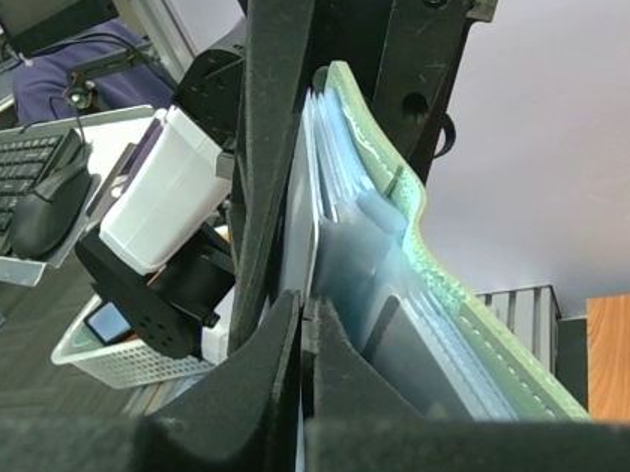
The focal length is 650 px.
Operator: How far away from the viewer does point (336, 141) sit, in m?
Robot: around 0.145 metres
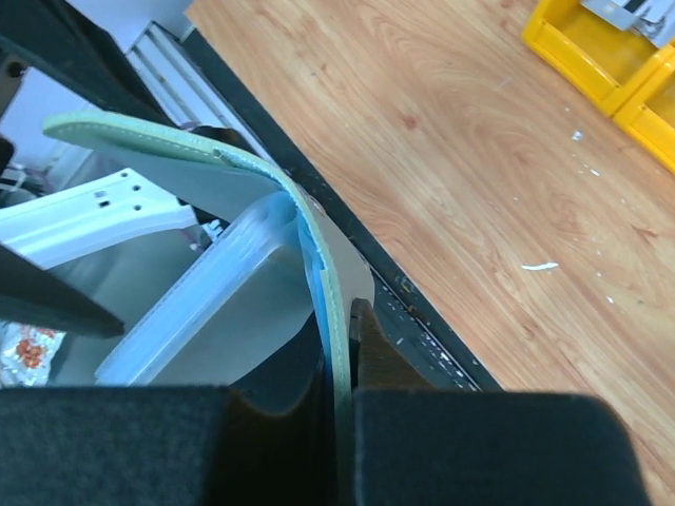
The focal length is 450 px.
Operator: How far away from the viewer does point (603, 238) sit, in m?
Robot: around 0.423 metres
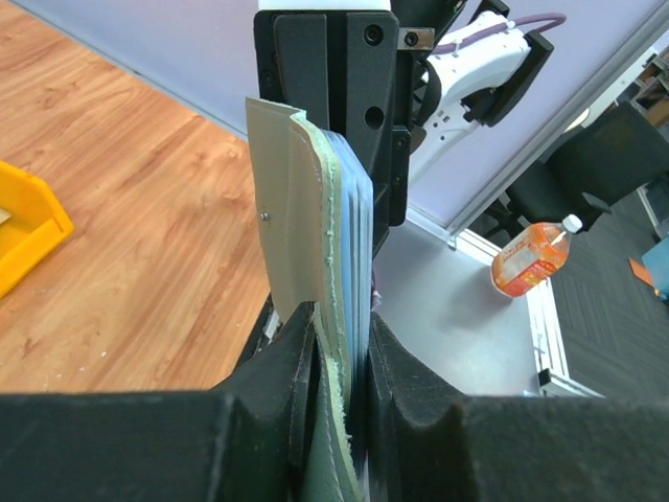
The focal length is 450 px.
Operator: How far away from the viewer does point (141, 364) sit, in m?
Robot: around 0.513 metres
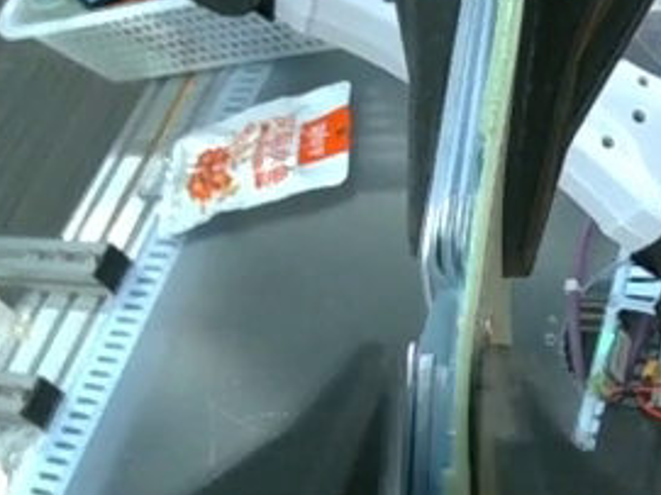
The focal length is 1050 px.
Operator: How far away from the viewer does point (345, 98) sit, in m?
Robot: around 0.789 metres
